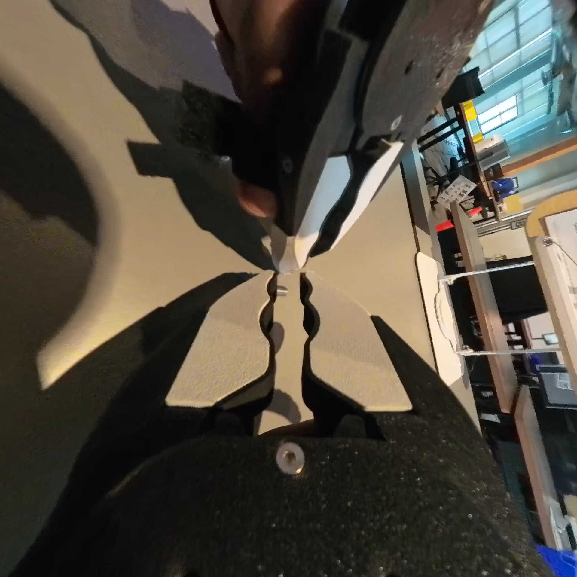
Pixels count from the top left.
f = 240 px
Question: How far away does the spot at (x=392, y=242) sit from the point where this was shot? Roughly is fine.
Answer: 0.36 metres

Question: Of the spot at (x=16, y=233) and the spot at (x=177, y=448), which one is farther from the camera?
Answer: the spot at (x=16, y=233)

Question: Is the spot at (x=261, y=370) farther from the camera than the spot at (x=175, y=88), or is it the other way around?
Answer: the spot at (x=175, y=88)

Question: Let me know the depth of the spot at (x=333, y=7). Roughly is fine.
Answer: 0.07 metres

